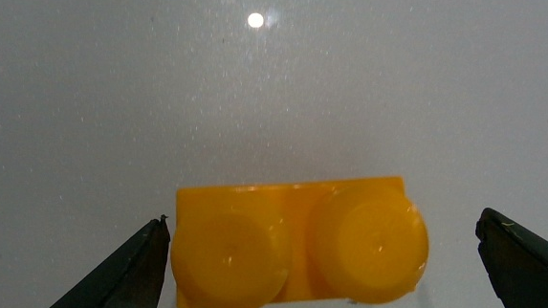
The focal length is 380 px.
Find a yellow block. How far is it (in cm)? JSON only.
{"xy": [255, 246], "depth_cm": 7.9}
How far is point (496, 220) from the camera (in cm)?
9.3
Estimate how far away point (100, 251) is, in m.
0.134
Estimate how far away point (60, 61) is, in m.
0.147
